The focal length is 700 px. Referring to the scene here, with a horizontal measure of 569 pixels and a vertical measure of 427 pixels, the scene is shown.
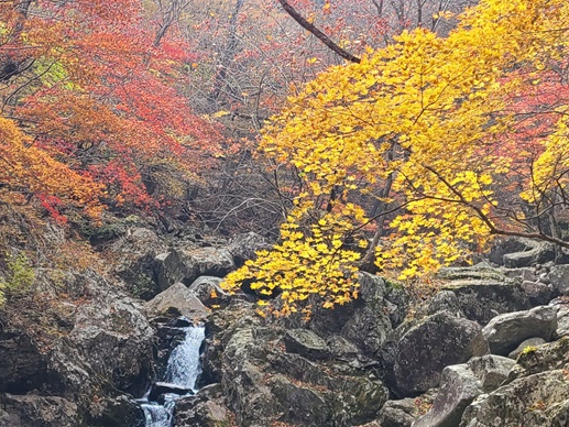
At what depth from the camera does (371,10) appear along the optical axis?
33345mm

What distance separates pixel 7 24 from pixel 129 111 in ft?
20.5

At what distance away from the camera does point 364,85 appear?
7004mm

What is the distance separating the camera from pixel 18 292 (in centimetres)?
1792

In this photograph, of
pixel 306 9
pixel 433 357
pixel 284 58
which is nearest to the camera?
pixel 433 357

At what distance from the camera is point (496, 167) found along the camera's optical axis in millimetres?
10818

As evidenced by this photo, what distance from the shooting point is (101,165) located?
23.8 meters

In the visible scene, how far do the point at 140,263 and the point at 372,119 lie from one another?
61.3ft

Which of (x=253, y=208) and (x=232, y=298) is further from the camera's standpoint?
(x=253, y=208)

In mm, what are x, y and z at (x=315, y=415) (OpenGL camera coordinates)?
(751, -5217, -17881)

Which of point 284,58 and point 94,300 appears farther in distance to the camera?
point 284,58

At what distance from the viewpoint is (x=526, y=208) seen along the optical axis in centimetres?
2807

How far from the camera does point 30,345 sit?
17.7m

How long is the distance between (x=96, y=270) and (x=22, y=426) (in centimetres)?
633

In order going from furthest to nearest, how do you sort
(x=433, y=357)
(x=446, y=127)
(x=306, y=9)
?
1. (x=306, y=9)
2. (x=433, y=357)
3. (x=446, y=127)

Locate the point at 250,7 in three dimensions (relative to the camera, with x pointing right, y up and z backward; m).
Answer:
(-1.81, 10.07, -34.86)

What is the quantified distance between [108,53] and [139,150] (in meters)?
9.22

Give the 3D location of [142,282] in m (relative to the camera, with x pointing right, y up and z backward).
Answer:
(-5.09, -2.45, -24.25)

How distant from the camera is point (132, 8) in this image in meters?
16.7

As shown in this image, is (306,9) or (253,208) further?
(253,208)

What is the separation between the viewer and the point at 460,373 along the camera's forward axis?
12872 mm

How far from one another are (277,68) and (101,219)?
8748 millimetres

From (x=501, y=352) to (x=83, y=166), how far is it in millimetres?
14011
